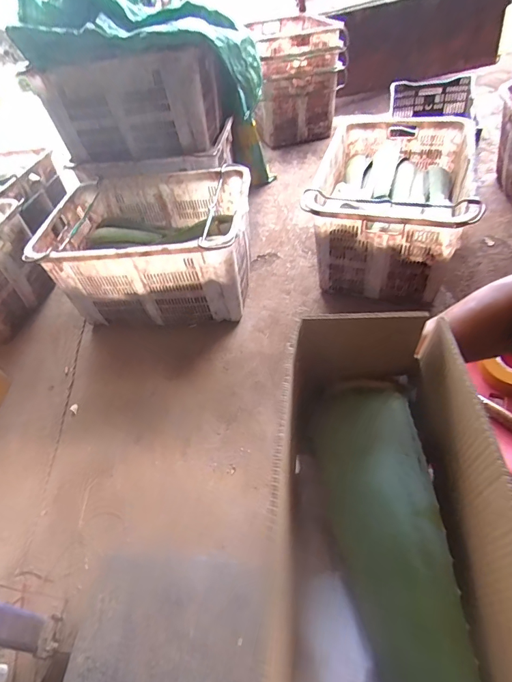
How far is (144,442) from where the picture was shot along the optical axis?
1.149 meters

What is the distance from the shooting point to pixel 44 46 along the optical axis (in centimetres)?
134.8

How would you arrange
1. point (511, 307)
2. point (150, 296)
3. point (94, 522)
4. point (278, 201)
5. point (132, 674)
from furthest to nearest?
point (278, 201) > point (150, 296) > point (94, 522) > point (132, 674) > point (511, 307)

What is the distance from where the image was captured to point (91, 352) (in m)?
1.405

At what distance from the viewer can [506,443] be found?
0.737 meters

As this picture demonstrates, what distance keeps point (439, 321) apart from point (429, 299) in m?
1.036

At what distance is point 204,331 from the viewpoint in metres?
1.386

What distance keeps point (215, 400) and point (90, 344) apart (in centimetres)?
55.4

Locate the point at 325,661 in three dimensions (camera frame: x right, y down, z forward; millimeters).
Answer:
(56, 259, 314)

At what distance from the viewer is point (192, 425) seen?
116.2 cm

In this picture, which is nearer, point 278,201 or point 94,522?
point 94,522

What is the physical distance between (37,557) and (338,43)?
9.357 ft

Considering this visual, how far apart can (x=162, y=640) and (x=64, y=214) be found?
1373 millimetres

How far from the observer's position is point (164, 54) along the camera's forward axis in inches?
51.47

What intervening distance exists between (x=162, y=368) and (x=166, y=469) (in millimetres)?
383

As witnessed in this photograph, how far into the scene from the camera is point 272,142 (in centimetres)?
254.8

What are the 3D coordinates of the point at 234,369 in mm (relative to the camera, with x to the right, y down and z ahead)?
(-70, 94, 1259)

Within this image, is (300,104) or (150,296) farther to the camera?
(300,104)

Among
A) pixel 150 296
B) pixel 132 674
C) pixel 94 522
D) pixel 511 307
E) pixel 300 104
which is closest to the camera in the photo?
pixel 511 307

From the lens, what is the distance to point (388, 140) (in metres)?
1.698

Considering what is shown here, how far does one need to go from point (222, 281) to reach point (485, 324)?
2.932ft

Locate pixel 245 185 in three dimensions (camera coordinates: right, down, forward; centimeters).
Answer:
(-3.5, -51.9, 130.1)

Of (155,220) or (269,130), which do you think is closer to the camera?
(155,220)
